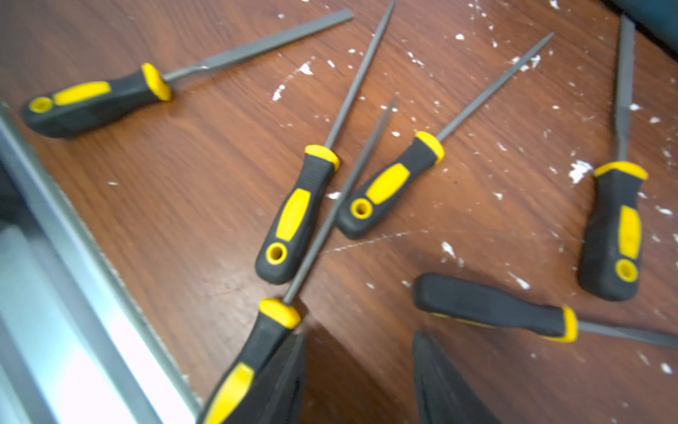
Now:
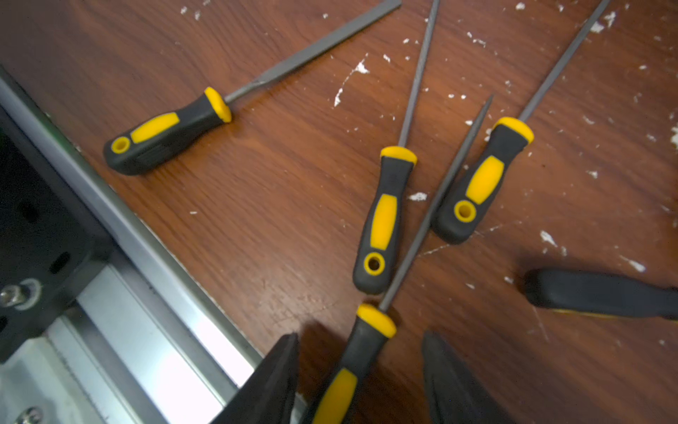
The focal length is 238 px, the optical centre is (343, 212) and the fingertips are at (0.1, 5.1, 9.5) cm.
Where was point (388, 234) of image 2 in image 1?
[295, 226]
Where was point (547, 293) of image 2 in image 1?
[425, 295]
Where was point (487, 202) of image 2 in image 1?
[387, 205]
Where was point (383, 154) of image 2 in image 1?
[306, 151]
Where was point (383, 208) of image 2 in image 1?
[295, 201]
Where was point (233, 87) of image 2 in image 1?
[176, 67]
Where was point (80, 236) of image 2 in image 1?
out of view
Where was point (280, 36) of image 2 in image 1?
[234, 27]
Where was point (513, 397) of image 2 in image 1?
[391, 395]
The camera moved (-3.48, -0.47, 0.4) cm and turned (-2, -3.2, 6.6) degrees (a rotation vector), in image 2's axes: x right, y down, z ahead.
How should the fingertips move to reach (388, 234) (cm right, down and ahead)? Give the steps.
In image 1: (295, 226)
Lens distortion: small
Corrected for the turn = (295, 226) rotated by (2, 3.2, -6.6) degrees = (310, 222)
Parallax in x = 310 - 388 = -78 px
Pixels from centre = 310 - 343 = -33 px
Depth = (focal length · move right - pixels from centre · move ahead) / parallax = (238 · (-3.48) - (-33) · 0.4) / (-78) = (-828.24 - (-13.2)) / (-78) = -815.04 / (-78) = 10.4 cm
Right of the camera = (x - centre x) · depth / focal length = (388 - 343) · 10.4 / 238 = 2.0 cm
Down from the camera = (y - centre y) · depth / focal length = (234 - 212) · 10.4 / 238 = 1.0 cm
From the fingertips = (right, down, depth) - fingertips = (2.0, 1.0, 10.4) - (0.1, 5.1, 9.5) = (1.9, -4.1, 0.9) cm
Between the fingers? no
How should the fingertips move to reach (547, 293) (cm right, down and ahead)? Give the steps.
In image 1: (425, 295)
Lens distortion: small
Corrected for the turn = (425, 295) rotated by (2, 3.2, -6.6) degrees = (448, 277)
Parallax in x = 448 - 547 = -99 px
Pixels from centre = 448 - 343 = 105 px
Depth = (focal length · move right - pixels from centre · move ahead) / parallax = (238 · (-3.48) - 105 · 0.4) / (-99) = (-828.24 - 42) / (-99) = -870.24 / (-99) = 8.8 cm
Right of the camera ≈ 7.5 cm
Down from the camera ≈ 2.8 cm
From the fingertips = (right, down, depth) - fingertips = (7.5, 2.8, 8.8) - (0.1, 5.1, 9.5) = (7.4, -2.3, -0.7) cm
Between the fingers? no
